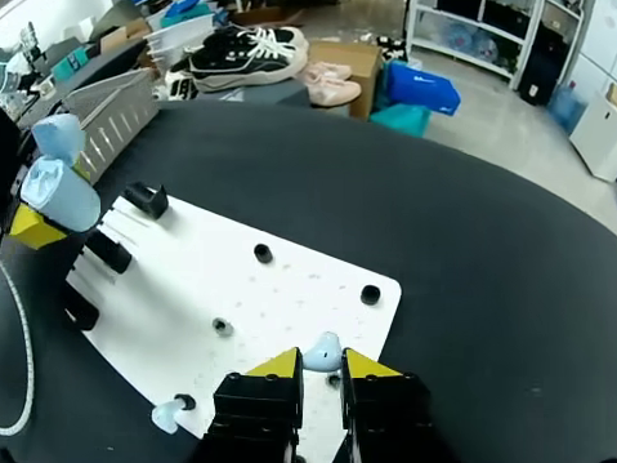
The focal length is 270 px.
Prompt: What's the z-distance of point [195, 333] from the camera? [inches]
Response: 6.7 in.

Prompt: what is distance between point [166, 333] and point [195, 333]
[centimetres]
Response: 2.5 cm.

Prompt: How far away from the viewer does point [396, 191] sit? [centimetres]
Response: 23.5 cm.

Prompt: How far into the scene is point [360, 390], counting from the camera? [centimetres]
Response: 7.9 cm.

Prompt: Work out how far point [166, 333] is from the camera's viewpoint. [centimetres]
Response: 17.0 cm.

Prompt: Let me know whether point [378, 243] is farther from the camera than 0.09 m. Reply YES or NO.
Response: YES.

